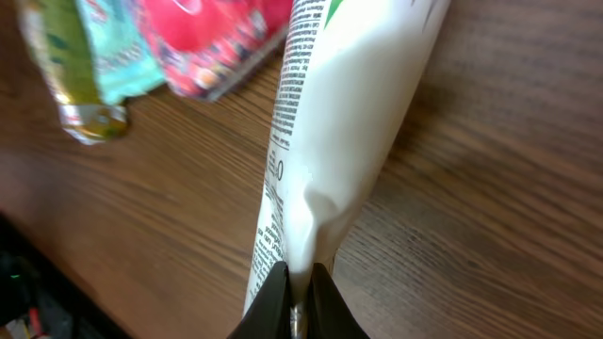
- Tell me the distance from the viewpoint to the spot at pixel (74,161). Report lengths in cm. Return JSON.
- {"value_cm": 34.2}
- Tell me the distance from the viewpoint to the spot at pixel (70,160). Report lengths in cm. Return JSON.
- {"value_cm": 34.7}
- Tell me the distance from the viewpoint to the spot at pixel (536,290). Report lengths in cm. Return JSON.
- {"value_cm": 17.0}
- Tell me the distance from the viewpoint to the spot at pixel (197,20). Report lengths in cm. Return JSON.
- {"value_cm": 16.0}
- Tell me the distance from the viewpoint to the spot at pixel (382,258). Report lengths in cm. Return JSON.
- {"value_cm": 20.5}
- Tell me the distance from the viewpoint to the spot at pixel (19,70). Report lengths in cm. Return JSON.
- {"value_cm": 35.2}
